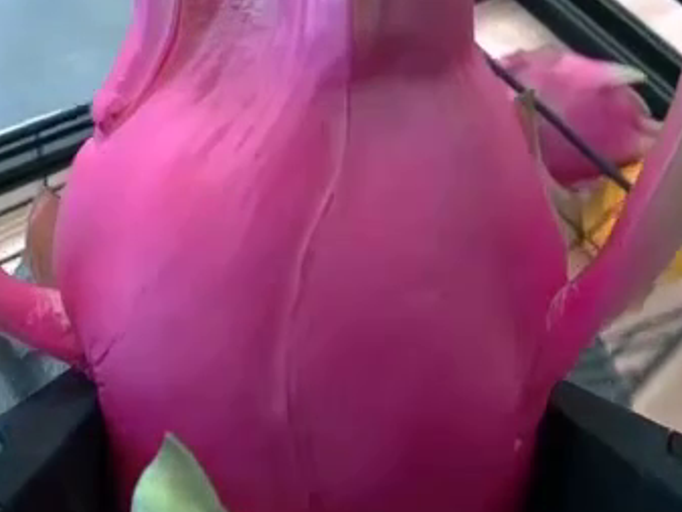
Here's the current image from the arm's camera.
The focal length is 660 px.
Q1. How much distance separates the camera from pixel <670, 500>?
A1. ~67 millimeters

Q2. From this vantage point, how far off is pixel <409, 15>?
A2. ~72 millimeters

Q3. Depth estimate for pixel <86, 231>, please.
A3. ~78 millimeters

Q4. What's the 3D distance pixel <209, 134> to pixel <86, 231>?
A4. ~20 millimeters

